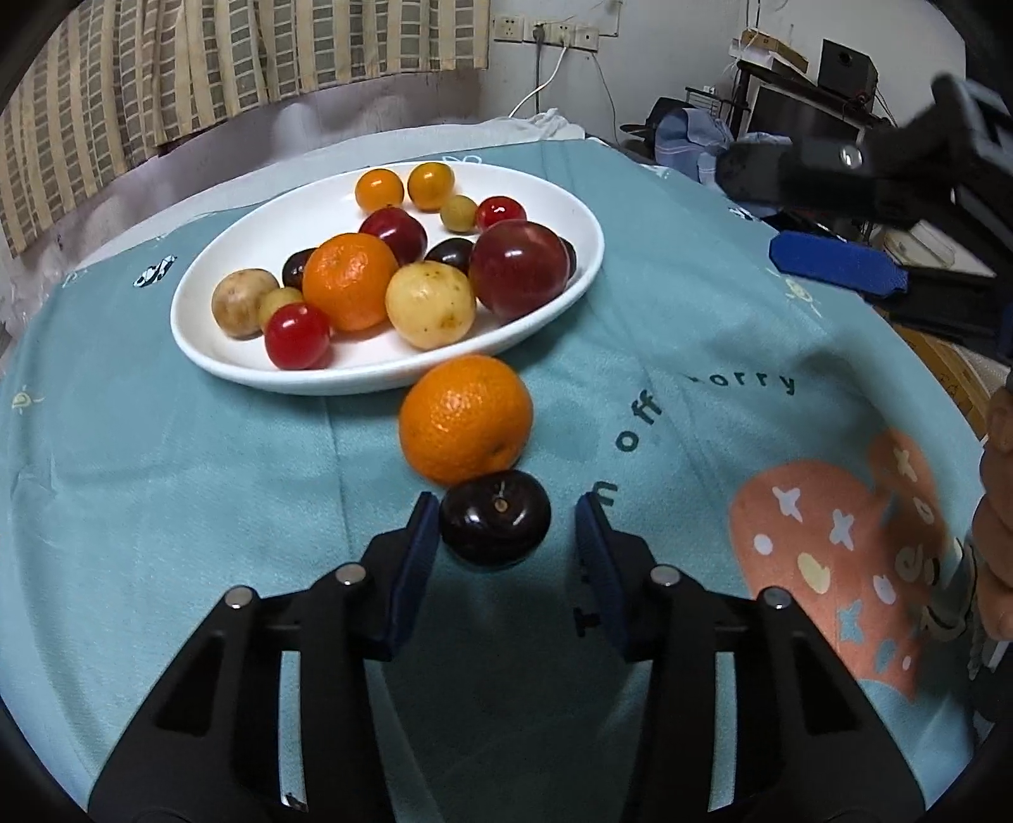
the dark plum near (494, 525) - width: 32 millimetres
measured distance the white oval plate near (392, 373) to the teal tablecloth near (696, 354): 144 millimetres
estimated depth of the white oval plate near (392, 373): 122 millimetres
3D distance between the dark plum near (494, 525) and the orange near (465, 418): 31 millimetres
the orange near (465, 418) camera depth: 109 millimetres
